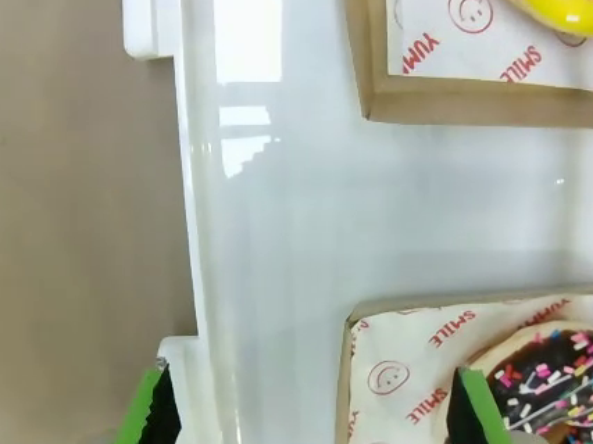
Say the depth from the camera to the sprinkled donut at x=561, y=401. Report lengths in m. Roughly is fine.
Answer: 0.16
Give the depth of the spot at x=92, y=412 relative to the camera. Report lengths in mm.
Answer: 214
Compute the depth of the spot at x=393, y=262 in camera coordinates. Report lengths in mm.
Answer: 189
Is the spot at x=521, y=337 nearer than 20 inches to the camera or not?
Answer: Yep.
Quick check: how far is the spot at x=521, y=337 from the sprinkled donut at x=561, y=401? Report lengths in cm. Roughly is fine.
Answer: 3
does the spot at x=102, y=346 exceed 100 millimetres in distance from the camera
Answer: Yep.
